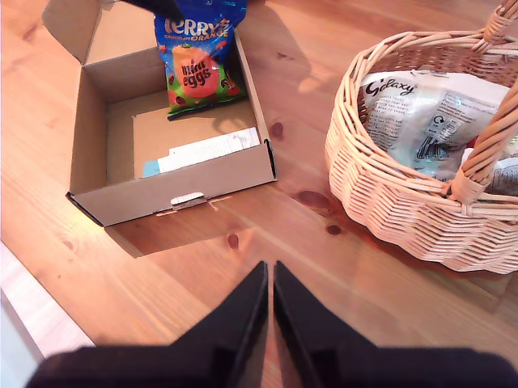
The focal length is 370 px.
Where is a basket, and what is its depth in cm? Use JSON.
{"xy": [456, 225], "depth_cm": 24.2}
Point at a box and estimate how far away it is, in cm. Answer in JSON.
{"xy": [110, 36], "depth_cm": 49.0}
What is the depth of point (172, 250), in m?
0.373
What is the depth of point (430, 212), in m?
0.253
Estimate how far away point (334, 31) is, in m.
0.529
